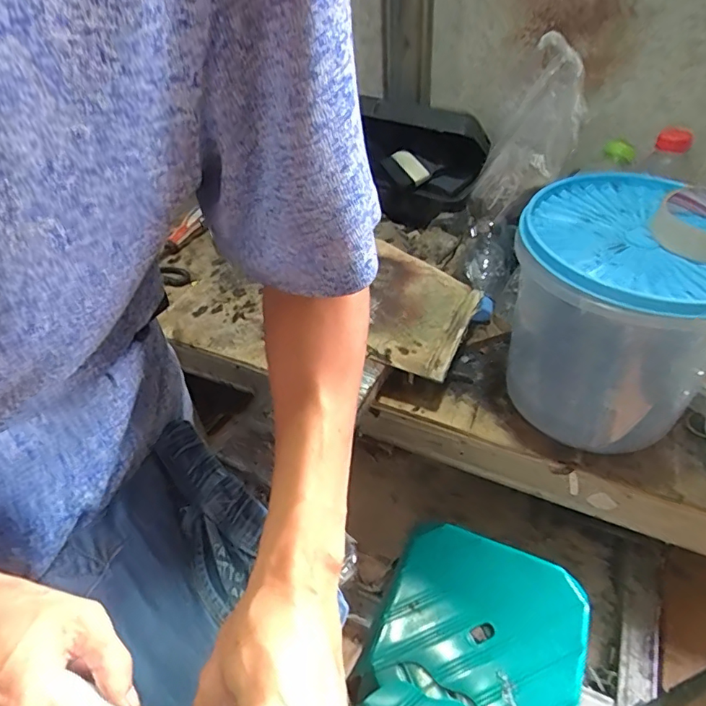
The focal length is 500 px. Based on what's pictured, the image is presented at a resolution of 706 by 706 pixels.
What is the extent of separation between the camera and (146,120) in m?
0.205

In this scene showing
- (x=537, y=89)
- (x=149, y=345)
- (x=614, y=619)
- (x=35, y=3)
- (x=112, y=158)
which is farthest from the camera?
(x=614, y=619)

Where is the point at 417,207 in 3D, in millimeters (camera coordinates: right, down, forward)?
(98, -220, 762)

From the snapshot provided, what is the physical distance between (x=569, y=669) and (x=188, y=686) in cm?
58.9

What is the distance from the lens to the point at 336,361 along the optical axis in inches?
13.93

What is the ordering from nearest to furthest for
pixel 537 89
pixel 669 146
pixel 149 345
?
1. pixel 149 345
2. pixel 669 146
3. pixel 537 89

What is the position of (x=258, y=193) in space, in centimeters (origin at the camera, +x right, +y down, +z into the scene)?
(-5.3, -9.0, 28.5)

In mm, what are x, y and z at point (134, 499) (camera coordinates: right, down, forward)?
(-169, 113, 389)

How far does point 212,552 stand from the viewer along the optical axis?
367 mm

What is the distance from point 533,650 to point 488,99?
84.4cm

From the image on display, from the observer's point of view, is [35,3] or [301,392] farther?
[301,392]

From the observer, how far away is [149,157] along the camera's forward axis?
0.219 m

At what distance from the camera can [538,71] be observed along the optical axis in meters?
0.632

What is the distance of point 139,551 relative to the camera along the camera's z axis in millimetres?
373

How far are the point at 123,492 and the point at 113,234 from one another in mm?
237

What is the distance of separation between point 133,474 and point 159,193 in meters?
0.247

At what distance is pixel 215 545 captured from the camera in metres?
0.362

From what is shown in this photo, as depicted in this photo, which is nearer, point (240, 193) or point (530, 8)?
point (240, 193)

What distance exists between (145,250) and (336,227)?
10.2 cm

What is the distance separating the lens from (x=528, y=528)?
4.225 feet

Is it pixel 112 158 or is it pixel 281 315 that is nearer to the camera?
pixel 112 158

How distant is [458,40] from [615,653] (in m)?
1.235

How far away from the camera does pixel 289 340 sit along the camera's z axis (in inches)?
14.47
